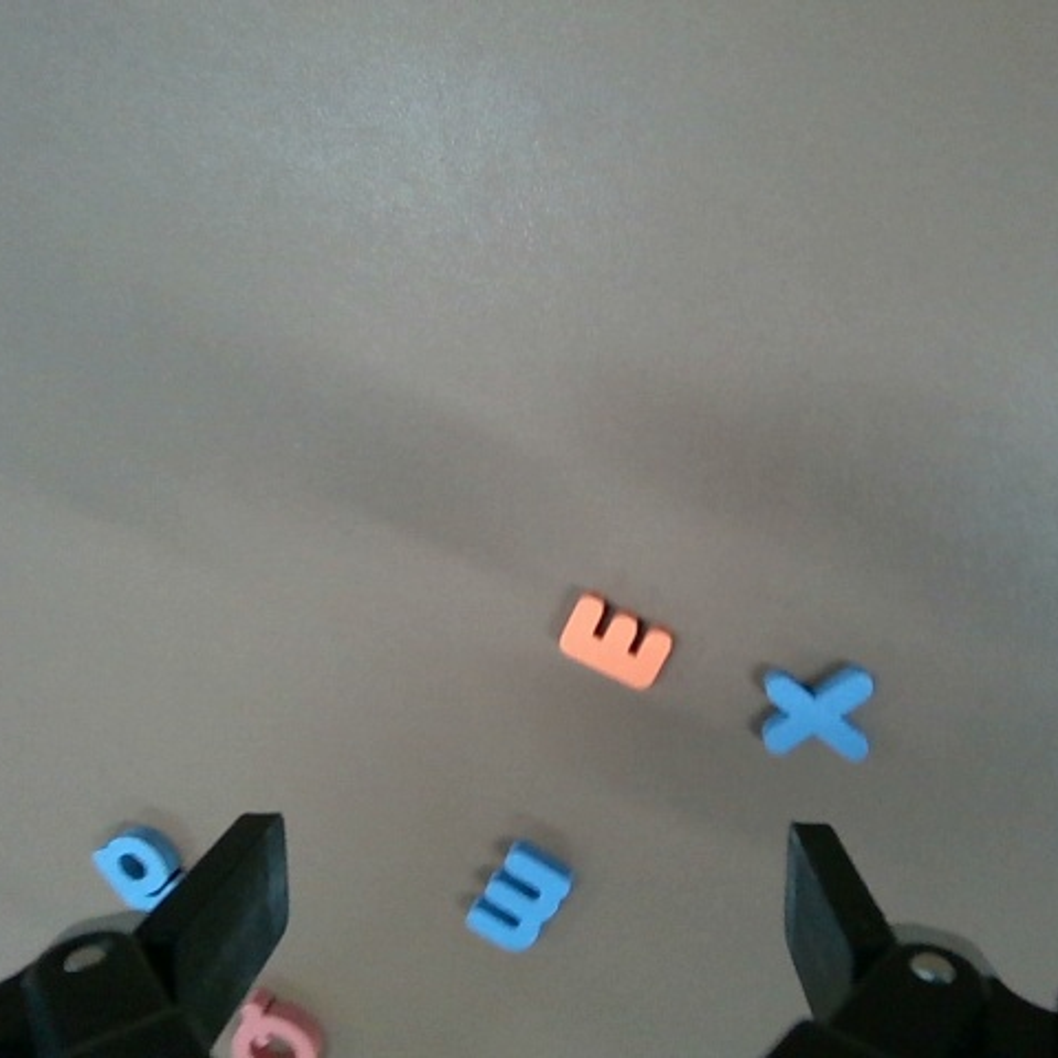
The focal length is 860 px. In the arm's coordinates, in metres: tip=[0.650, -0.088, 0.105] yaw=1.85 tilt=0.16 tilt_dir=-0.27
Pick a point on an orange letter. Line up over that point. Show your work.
Orange letter: pixel (591, 640)
Where the gripper would land: (586, 661)
Gap right in the image ≈ 0.001 m
Gap up in the image ≈ 0.007 m
Image right, in the arm's axes = (cos(yaw), sin(yaw)) = (cos(1.85), sin(1.85)) = (-0.276, 0.961)
Image up, in the arm's axes = (-sin(yaw), cos(yaw)) = (-0.961, -0.276)
Move = gap right · image right + gap up · image up = 0.001 · (-0.276, 0.961) + 0.007 · (-0.961, -0.276) = (-0.007, -0.001) m
New position = tip + move = (0.650, -0.088) + (-0.007, -0.001) = (0.643, -0.089) m
Length of the move = √((-0.007)² + (-0.001)²) = 0.007 m
Lined up already (within 0.02 m)? 0.007 < 0.02, so yes
